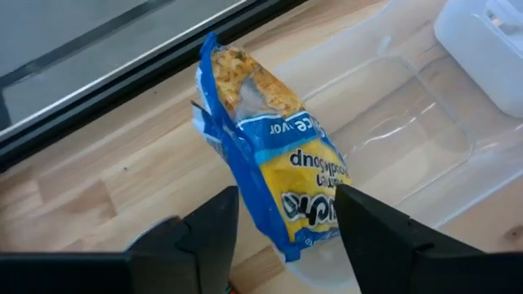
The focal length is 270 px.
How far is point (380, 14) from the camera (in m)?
0.269
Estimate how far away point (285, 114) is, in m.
0.138
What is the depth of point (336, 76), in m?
0.252
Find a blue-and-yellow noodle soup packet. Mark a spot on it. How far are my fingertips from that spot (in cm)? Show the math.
Where the fingertips would meet: pixel (288, 195), depth ≈ 11.0 cm
Blue-and-yellow noodle soup packet: pixel (278, 180), depth ≈ 12.4 cm
Ahead = object depth - fingertip depth = 12.4 - 11.0 = 1.4 cm
Right of the fingertips ≈ -0.3 cm
Down from the fingertips ≈ -0.5 cm
Straight-line distance = sqrt(ahead^2 + right^2 + down^2) = sqrt(1.4^2 + (-0.3)^2 + (-0.5)^2) = 1.5 cm
